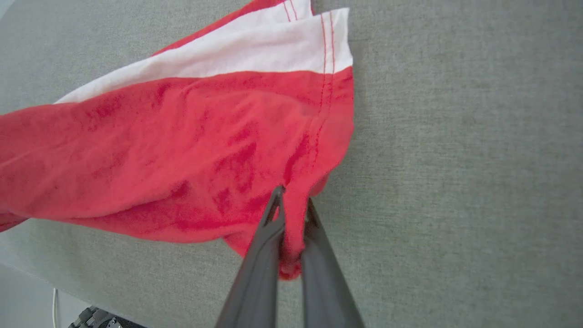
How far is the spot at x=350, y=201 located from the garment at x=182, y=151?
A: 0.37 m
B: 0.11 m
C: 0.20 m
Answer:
B
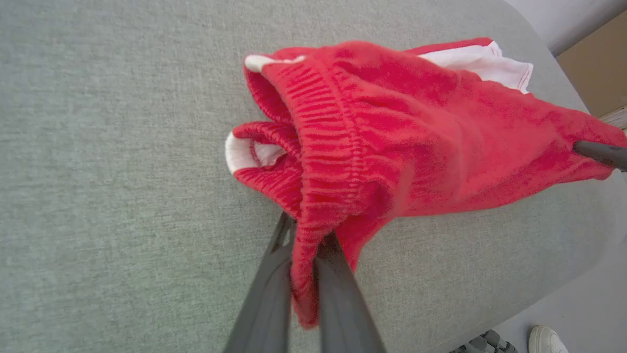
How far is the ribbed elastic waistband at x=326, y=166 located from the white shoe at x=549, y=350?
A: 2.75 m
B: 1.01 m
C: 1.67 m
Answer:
B
